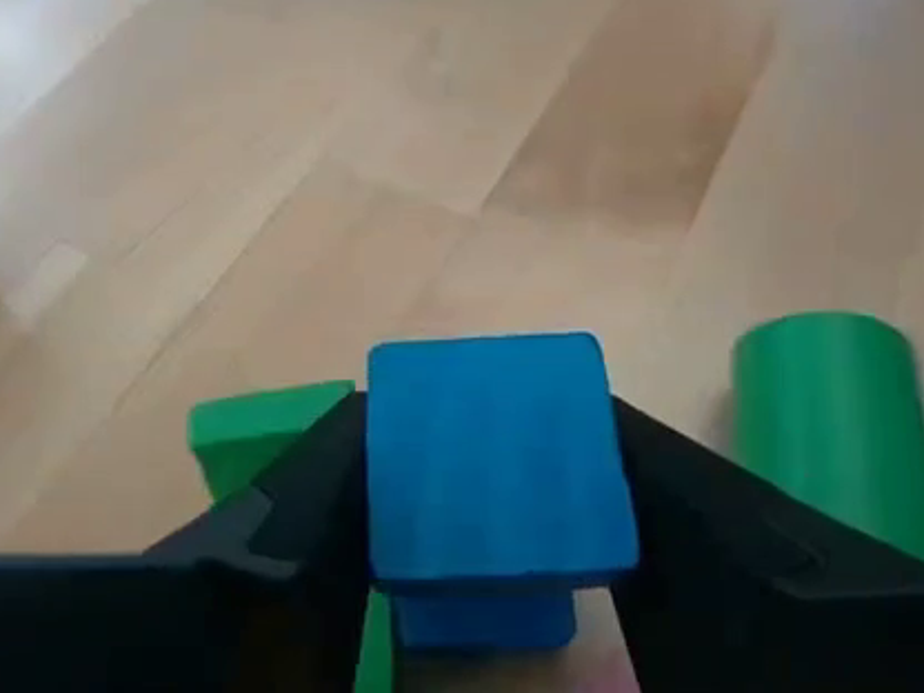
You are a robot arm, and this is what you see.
Confirm or deny: the blue block at pixel (496, 485) is wider than 1 cm.
Answer:
Yep.
Order the blue block at pixel (496, 485) and the green block at pixel (245, 425) by distance to the camera: which is closest? Reply in plain English.
Answer:
Of the blue block at pixel (496, 485) and the green block at pixel (245, 425), nearest the camera position is the blue block.
How much distance lies between the blue block at pixel (496, 485) and the green block at pixel (245, 425), point to point? Reply in plain English.
Answer:
In the real scene, the blue block at pixel (496, 485) and the green block at pixel (245, 425) are separated by 5.5 cm, point to point.
Let me know the depth of the green cylinder. Reply in plain English.
Answer:
The depth of the green cylinder is 11.4 cm.
